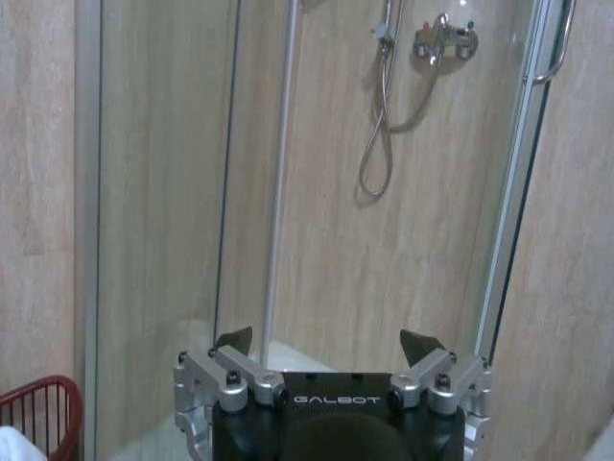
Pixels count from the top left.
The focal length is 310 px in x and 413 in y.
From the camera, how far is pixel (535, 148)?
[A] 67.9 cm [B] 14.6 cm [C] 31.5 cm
A
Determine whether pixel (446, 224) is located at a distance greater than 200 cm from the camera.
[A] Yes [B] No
B
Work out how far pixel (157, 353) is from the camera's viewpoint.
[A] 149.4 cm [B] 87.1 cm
B
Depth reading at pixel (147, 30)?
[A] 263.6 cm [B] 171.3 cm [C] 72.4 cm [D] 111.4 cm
C
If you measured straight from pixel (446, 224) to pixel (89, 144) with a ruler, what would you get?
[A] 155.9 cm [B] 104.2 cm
B
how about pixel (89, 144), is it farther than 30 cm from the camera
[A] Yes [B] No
A
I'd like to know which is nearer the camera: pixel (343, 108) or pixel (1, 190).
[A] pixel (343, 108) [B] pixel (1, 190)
B
